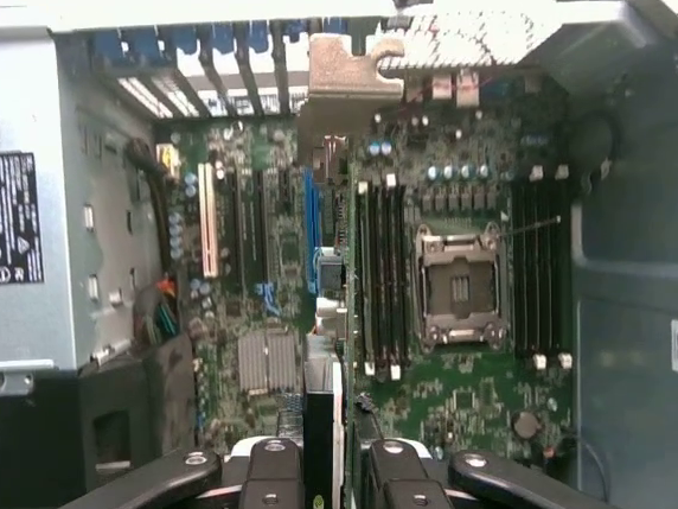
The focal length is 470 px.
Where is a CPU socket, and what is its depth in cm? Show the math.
Pixel: (461, 274)
Endpoints: (460, 235), (463, 341)
Apparent size = sqrt((463 - 460)**2 + (341 - 235)**2) = 106 px
Real size ~ 8.5 cm
Distance from the camera = focal length * real size / apparent size = 470 * 8.5 / 106 = 37.7 cm
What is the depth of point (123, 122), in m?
0.309
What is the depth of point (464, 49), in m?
0.302
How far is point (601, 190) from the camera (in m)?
0.336
